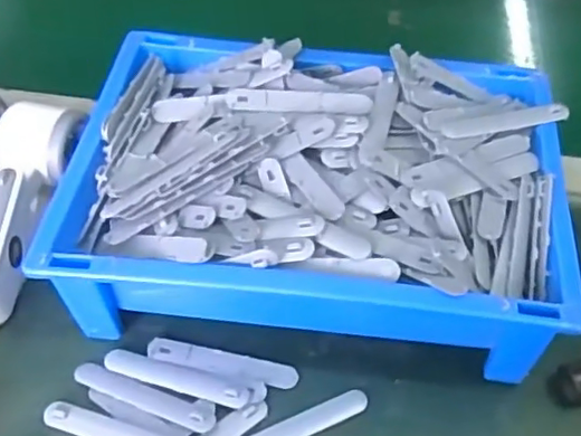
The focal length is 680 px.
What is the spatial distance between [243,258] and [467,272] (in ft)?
0.42

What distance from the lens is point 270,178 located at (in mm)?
422

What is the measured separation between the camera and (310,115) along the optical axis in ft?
1.42

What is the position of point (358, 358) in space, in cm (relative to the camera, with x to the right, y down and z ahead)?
(4.4, 9.0, 43.9)

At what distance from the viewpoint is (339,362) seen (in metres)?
0.44

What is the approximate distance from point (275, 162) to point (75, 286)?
5.44 inches

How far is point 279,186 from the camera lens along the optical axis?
16.51 inches

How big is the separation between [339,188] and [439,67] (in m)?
0.12

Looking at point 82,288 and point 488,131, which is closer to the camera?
point 82,288

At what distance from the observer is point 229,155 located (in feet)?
1.36

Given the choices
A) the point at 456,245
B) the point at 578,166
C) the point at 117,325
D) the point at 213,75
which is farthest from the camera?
the point at 578,166

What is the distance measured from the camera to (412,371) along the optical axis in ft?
1.41

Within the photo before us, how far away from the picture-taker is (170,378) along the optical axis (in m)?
0.42

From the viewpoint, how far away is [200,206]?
409 mm

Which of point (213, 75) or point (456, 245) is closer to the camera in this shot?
point (456, 245)

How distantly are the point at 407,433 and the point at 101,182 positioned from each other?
236mm

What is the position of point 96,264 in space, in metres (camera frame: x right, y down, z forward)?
(-0.106, 0.025, 0.380)

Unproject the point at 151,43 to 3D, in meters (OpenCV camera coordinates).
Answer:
(-0.101, -0.128, 0.498)

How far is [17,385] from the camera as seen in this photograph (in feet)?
1.41

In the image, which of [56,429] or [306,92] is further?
[306,92]

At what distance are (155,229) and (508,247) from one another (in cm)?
21.0

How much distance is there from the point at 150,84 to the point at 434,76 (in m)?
0.20

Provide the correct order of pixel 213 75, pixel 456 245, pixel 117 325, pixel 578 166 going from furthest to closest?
1. pixel 578 166
2. pixel 213 75
3. pixel 117 325
4. pixel 456 245
